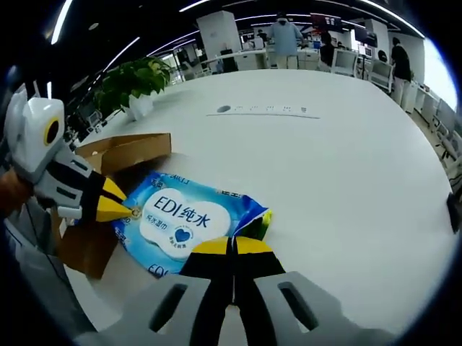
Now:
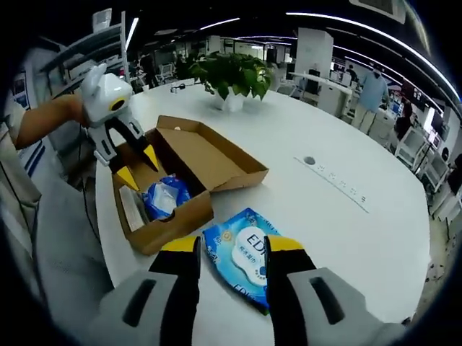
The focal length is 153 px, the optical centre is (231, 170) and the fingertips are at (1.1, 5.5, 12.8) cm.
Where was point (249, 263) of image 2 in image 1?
[160, 232]
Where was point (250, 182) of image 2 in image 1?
[153, 155]
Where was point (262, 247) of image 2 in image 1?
[174, 207]
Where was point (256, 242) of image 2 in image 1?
[165, 203]
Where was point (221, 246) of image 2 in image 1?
[130, 226]
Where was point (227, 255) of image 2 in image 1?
[138, 233]
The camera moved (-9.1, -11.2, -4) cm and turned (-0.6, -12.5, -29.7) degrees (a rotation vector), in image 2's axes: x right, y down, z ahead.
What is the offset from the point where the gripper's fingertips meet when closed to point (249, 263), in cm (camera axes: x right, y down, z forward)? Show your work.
In image 1: (160, 232)
Lens distortion: too large to triangulate
Depth by eye ~ 19.2 cm
Right of the camera ~ 2.6 cm
Down from the camera ~ 13.7 cm
Offset = (right, down, depth) - fingertips = (2.6, 13.7, 19.2) - (1.1, 5.5, 12.8) = (1.5, 8.2, 6.4) cm
Would closing now pinch that exact spot? no
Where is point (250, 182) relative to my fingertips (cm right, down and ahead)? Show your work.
In image 1: (153, 155)
Lens distortion: too large to triangulate
Depth by eye ~ 30.2 cm
Right of the camera = (x - centre x) * depth / focal length = (250 - 231) * 30.2 / 153 = 3.8 cm
Down from the camera = (y - centre y) * depth / focal length = (182 - 170) * 30.2 / 153 = 2.4 cm
Offset = (right, down, depth) - fingertips = (3.8, 2.4, 30.2) - (1.1, 5.5, 12.8) = (2.7, -3.1, 17.4) cm
Would closing now pinch that exact spot? no
